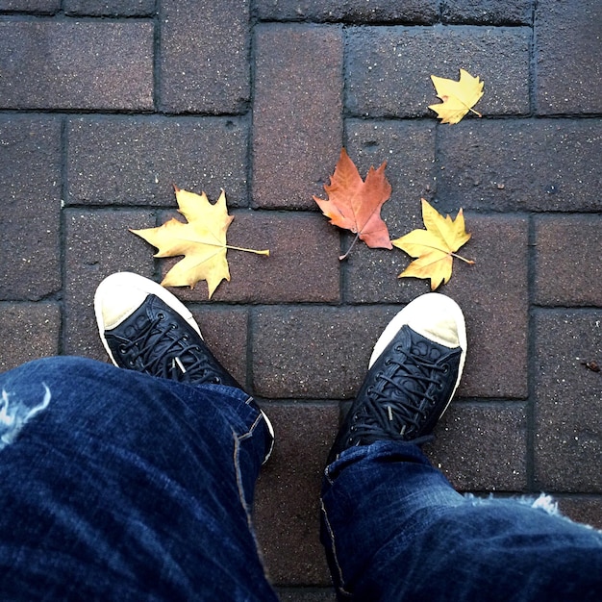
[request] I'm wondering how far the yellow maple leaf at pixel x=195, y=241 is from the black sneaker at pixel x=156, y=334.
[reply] 11 cm
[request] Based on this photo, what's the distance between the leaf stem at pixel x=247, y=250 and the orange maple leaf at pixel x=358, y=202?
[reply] 14 cm
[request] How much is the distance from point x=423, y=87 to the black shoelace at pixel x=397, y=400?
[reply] 36 cm
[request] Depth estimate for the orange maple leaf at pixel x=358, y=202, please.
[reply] 98 cm
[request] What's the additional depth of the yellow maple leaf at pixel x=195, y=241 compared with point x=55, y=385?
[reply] 21 cm
